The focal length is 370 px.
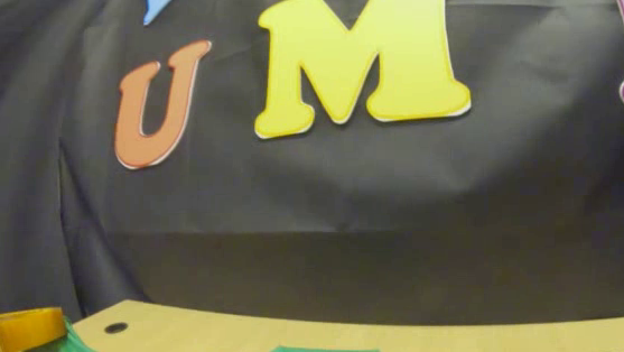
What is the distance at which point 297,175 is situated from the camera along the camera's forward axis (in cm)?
56.1

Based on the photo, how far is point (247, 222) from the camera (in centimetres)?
59.7

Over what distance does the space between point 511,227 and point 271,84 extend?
460 millimetres

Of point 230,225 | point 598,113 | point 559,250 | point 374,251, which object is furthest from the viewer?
point 230,225

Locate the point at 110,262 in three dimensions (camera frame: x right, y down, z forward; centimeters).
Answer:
(-53.0, 20.3, 79.0)

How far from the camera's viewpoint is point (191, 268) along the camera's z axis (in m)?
0.662

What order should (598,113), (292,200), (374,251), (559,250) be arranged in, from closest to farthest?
1. (598,113)
2. (559,250)
3. (374,251)
4. (292,200)

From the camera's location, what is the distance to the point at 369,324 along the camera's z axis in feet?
1.733

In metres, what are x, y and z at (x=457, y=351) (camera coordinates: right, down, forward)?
(0.185, 0.262, 0.393)

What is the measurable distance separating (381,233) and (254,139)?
0.912 ft

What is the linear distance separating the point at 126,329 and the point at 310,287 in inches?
16.15

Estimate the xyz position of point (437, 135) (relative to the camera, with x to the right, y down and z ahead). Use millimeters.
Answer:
(165, -67, 466)

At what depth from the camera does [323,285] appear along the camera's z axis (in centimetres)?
55.0

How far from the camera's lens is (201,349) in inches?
19.64

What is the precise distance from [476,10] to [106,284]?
1024mm

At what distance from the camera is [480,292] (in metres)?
0.450

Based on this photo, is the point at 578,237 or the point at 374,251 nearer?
the point at 578,237

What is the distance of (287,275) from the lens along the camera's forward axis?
57.5 cm

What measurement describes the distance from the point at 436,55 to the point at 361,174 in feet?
0.741

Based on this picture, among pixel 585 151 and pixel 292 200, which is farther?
pixel 292 200

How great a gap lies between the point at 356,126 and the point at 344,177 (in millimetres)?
88

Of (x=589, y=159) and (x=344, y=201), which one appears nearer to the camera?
(x=589, y=159)

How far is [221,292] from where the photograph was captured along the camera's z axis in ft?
2.099
